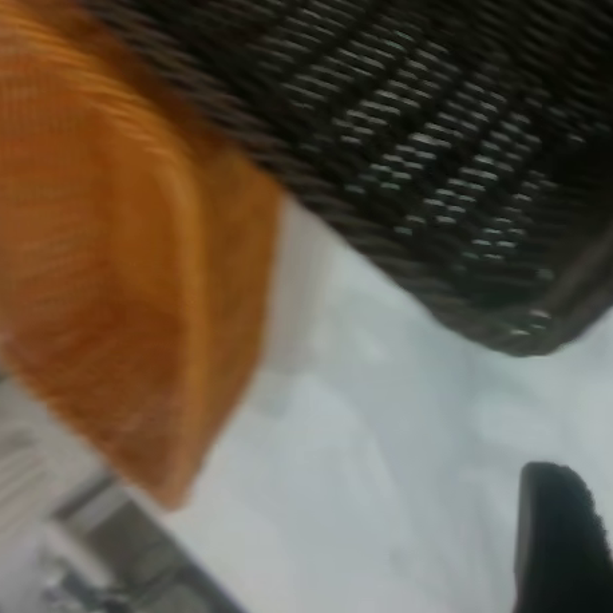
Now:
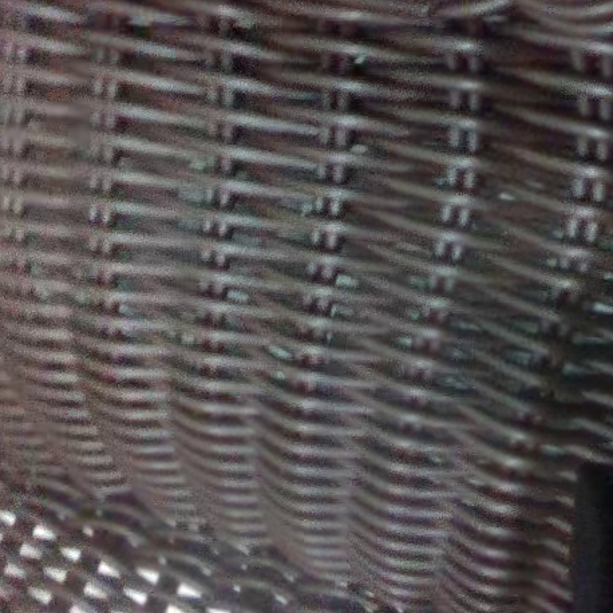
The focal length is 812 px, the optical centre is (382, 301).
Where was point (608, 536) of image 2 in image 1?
on the gripper
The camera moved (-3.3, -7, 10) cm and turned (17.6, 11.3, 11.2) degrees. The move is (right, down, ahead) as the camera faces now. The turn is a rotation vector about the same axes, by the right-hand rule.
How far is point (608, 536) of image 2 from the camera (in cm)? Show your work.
In image 1: it moves with the camera, so can't triangulate
Depth ≈ 10.2 cm
